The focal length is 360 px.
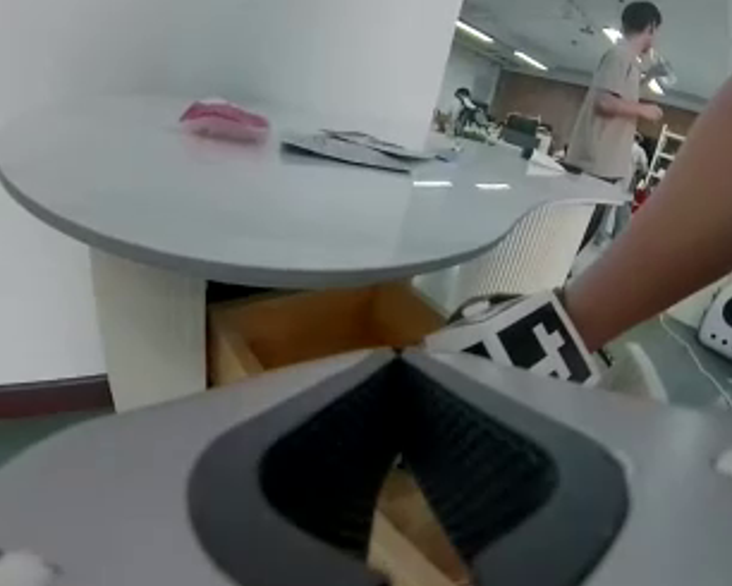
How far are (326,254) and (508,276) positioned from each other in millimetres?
643

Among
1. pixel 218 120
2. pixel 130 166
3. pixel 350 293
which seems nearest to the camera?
pixel 130 166

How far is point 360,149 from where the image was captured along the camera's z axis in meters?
0.41

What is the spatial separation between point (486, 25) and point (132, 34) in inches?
189.28

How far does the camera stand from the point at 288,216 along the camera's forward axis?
8.39 inches

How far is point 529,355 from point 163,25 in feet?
2.30

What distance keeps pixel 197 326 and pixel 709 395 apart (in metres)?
1.88

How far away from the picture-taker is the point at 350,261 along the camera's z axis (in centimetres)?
18.3

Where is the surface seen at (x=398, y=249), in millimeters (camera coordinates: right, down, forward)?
(18, -24, 207)

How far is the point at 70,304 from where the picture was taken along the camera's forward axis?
28.36 inches

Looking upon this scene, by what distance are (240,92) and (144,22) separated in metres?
0.22

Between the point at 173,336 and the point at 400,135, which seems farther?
the point at 400,135

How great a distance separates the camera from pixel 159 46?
0.48 metres

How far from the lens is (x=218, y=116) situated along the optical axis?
1.018ft

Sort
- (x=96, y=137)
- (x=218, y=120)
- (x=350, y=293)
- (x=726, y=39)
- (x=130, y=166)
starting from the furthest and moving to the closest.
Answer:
1. (x=726, y=39)
2. (x=350, y=293)
3. (x=218, y=120)
4. (x=96, y=137)
5. (x=130, y=166)

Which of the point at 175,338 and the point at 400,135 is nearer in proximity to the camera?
the point at 175,338

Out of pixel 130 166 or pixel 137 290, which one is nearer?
pixel 130 166

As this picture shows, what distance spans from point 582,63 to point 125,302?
18.699ft

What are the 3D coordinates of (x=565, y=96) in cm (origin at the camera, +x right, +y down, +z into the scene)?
(298.5, -276.7, 429.6)

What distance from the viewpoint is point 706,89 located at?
10.943ft

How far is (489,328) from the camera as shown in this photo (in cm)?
18.7

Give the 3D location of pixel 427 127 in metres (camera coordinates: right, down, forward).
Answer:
(0.173, -0.467, 0.944)

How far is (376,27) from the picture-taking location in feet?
2.22
